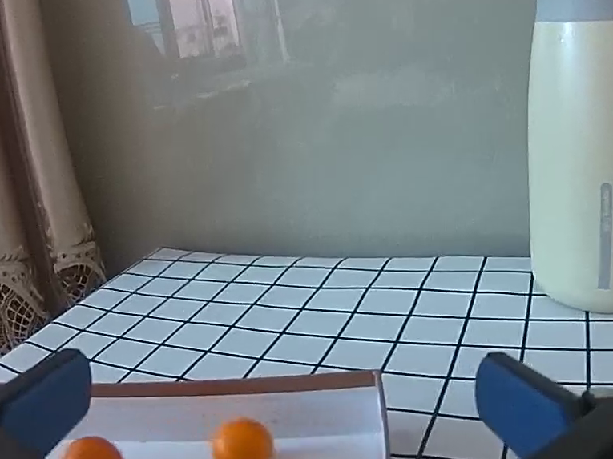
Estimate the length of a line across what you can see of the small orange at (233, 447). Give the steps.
True span ≈ 3.3 cm
Edge pixels: (211, 447), (272, 447)
Apparent span = 272 - 211 = 61 px
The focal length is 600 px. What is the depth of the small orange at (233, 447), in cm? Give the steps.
Depth = focal length · true span / apparent span = 600 · 3.3 / 61 = 32.5 cm
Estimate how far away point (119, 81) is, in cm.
66.3
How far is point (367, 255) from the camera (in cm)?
60.2
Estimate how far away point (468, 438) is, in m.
0.314
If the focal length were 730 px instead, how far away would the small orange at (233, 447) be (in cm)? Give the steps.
Depth = focal length · true span / apparent span = 730 · 3.3 / 61 = 39.5 cm
